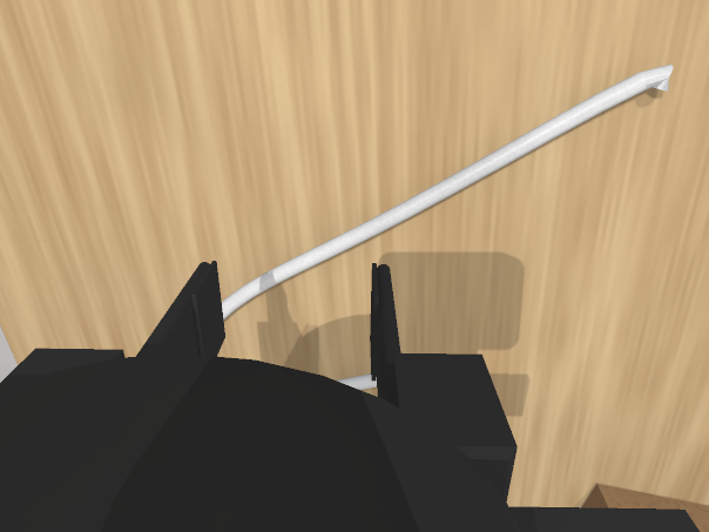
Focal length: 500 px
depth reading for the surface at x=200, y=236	158 mm
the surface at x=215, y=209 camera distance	153 mm
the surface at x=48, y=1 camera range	129 mm
